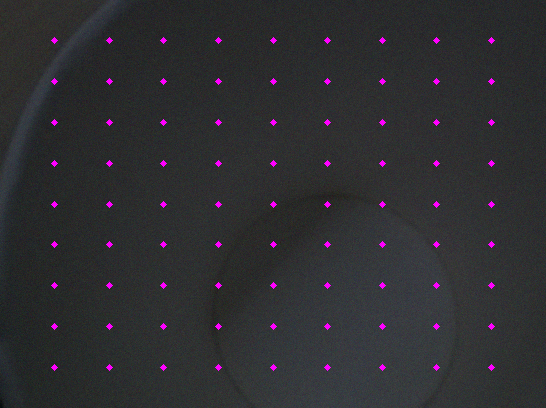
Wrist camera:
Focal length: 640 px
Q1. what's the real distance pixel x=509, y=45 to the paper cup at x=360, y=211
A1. 59 millimetres

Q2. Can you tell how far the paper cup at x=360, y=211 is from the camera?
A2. 132 millimetres

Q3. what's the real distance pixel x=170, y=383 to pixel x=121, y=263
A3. 21 millimetres

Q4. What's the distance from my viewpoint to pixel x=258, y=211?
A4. 131 millimetres

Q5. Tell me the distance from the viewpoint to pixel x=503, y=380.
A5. 95 millimetres

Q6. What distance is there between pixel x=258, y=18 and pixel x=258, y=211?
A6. 54 millimetres

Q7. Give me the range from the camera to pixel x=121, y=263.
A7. 92 millimetres

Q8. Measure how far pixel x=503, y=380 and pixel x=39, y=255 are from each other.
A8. 67 millimetres

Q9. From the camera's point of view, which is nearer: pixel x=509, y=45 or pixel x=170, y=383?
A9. pixel x=509, y=45

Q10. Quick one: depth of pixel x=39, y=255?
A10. 76 millimetres

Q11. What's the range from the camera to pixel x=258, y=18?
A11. 83 millimetres

